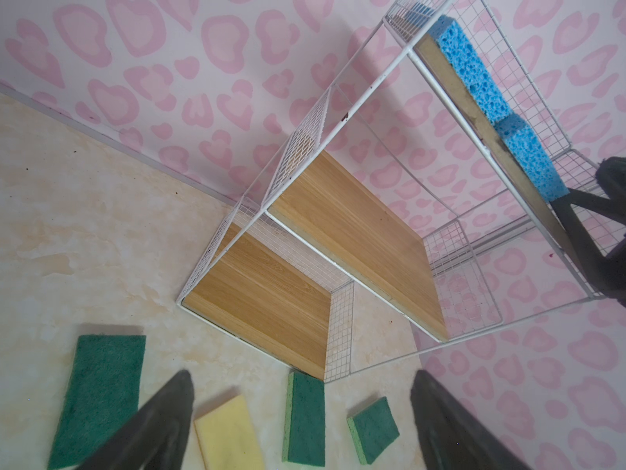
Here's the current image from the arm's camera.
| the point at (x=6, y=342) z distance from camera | 25.6 centimeters. |
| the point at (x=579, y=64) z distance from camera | 46.2 centimeters. |
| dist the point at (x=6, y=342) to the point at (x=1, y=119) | 30.3 centimeters. |
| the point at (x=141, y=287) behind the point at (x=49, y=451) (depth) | 12.5 centimeters. |
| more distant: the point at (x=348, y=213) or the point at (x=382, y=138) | The point at (x=382, y=138). |
